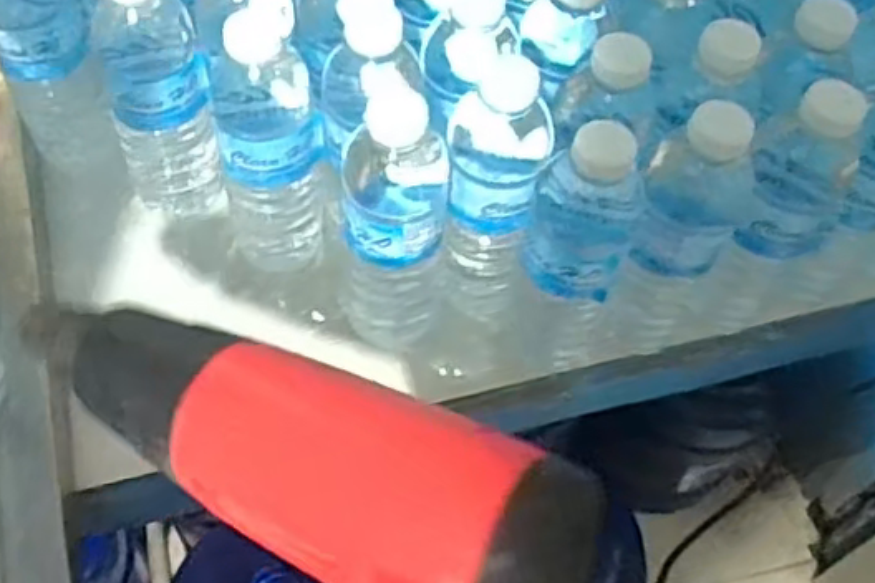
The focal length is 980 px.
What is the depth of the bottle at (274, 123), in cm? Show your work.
Edge pixels: (250, 7), (291, 271)
Physical size ≈ 16.4 cm
Size in the image = sqrt((291 - 250)^2 + (271 - 7)^2) = 267 px
Distance from the camera = focal length * physical size / size in the image = 980 * 16.4 / 267 = 60.2 cm
